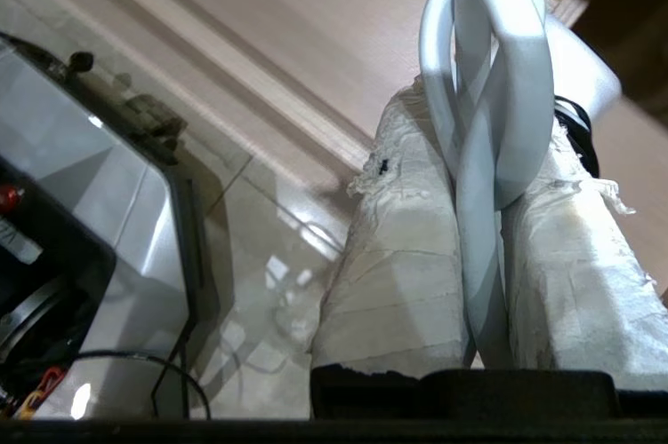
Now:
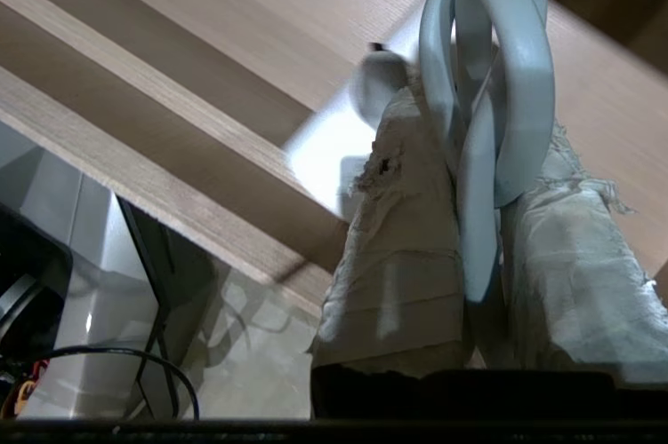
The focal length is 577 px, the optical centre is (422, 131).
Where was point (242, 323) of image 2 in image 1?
[237, 362]
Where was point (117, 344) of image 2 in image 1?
[143, 351]
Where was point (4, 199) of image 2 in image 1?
[59, 198]
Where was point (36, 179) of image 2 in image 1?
[94, 181]
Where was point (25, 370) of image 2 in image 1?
[32, 382]
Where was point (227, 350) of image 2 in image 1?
[217, 389]
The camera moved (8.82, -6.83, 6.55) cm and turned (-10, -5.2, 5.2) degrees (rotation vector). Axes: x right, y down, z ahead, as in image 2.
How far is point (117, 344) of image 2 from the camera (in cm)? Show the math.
Same point in image 1: (143, 351)
Lens distortion: small
With the camera's turn undone = (143, 351) rotated by (10, 5.2, -5.2) degrees = (232, 256)
Shift in x = 232 - 117 = 115 px
Pixels from centre = 232 - 422 = -190 px
Depth = (focal length * move right - pixels from centre * move ahead) / shift = (577 * 8.82 - (-190) * 6.55) / 115 = (5089.14 - (-1244.5)) / 115 = 6333.64 / 115 = 55.1 cm
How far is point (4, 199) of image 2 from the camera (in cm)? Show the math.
Same point in image 1: (59, 198)
Lens distortion: small
With the camera's turn undone = (59, 198) rotated by (10, 5.2, -5.2) degrees = (134, 125)
Shift in x = 134 - 4 = 130 px
Pixels from centre = 134 - 422 = -288 px
Depth = (focal length * move right - pixels from centre * move ahead) / shift = (577 * 8.82 - (-288) * 6.55) / 130 = (5089.14 - (-1886.4)) / 130 = 6975.54 / 130 = 53.7 cm
